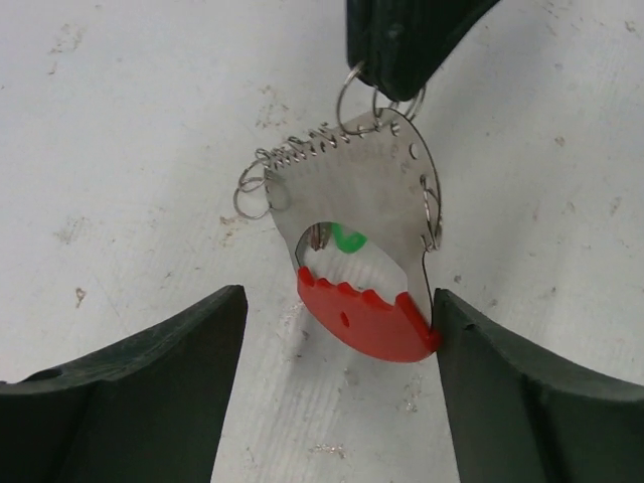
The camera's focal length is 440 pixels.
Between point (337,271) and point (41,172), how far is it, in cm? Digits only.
18.7
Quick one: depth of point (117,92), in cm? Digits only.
27.0
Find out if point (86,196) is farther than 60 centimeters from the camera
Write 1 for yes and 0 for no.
0
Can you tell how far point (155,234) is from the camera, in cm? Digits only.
25.4
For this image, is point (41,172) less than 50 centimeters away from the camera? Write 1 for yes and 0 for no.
1
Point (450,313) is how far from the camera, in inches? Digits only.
4.8
